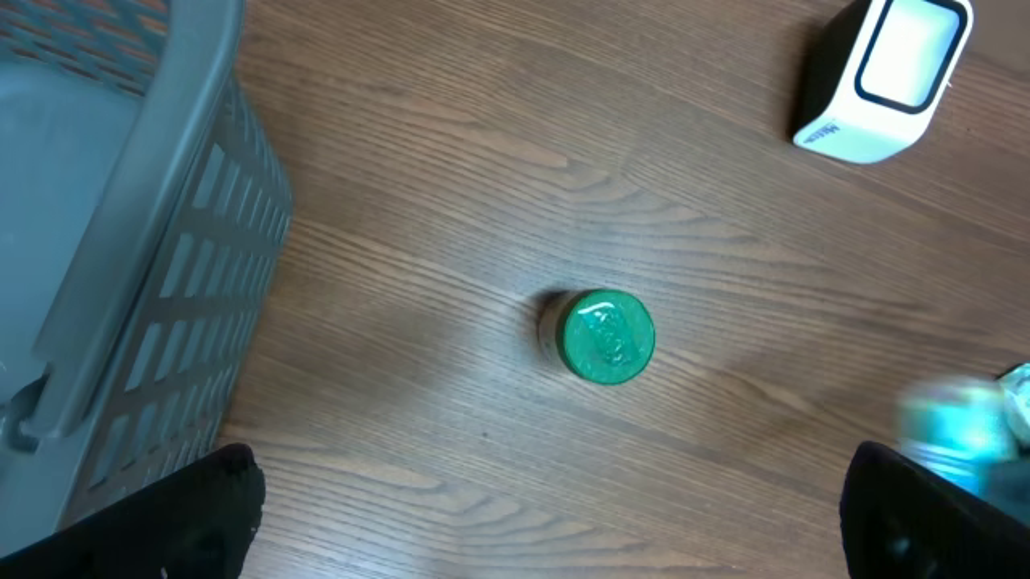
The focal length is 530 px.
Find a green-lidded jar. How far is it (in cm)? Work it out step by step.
Position in the image: (596, 322)
Endpoints: (596, 290), (596, 381)
Apparent size = 381 − 290 = 91 px
True size ≈ 6.2 cm
Depth = focal length × true size ÷ apparent size = 530 × 6.2 ÷ 91 = 36.1 cm
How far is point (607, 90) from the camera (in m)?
0.449
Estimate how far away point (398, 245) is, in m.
0.417
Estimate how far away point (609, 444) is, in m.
0.439
